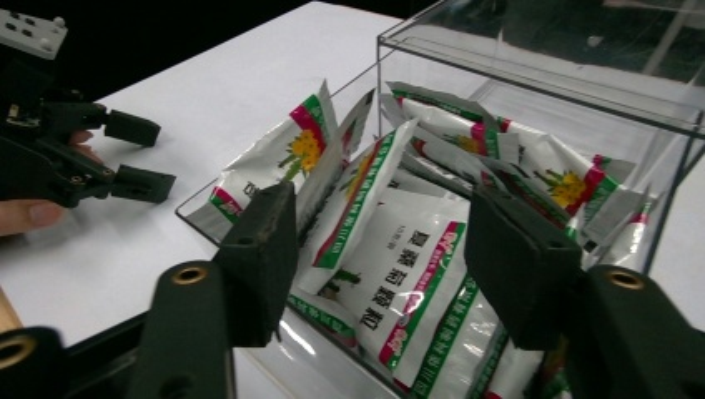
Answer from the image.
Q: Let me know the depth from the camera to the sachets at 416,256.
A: 0.139 meters
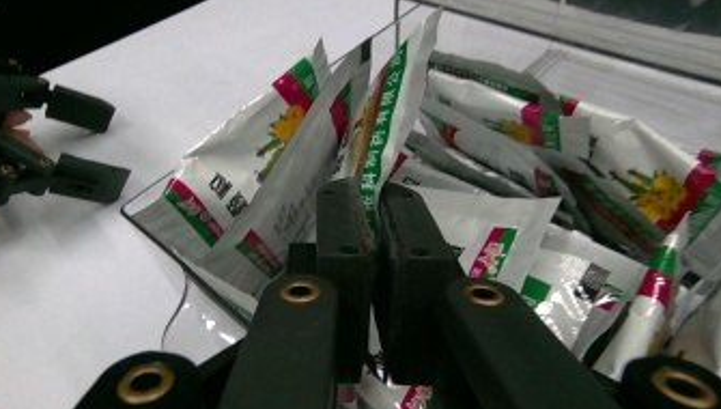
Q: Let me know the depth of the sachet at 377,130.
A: 0.117 meters
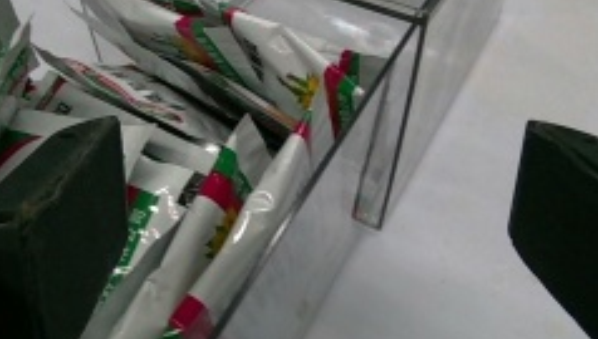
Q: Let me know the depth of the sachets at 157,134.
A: 0.156 meters
